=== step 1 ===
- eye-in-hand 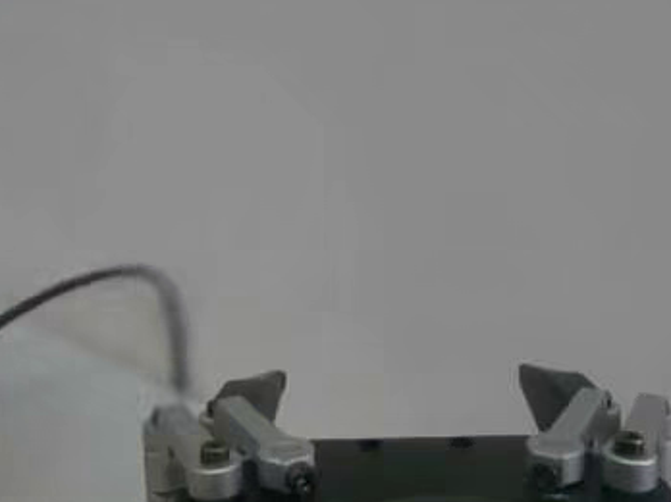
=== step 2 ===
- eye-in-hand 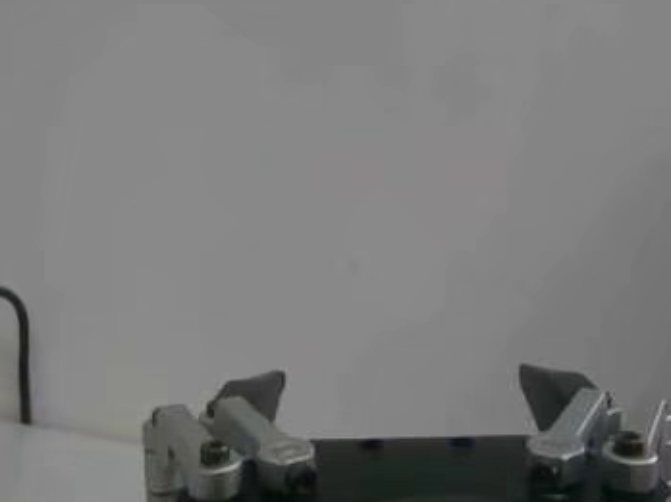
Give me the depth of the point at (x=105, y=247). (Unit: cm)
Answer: 50.5
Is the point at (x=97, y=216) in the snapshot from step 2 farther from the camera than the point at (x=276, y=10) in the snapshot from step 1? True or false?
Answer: true
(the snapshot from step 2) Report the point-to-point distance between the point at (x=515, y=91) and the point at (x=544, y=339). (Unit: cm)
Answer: 21.4
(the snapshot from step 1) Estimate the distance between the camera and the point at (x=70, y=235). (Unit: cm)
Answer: 48.1
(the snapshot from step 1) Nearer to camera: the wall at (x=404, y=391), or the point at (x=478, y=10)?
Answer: point at (x=478, y=10)
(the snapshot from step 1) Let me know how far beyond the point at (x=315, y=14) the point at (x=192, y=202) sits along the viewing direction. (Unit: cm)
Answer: 7.7
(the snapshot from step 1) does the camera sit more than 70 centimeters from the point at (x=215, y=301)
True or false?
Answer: false
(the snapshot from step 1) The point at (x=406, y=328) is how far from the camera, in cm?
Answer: 40.0
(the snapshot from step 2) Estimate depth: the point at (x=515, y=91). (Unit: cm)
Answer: 52.4
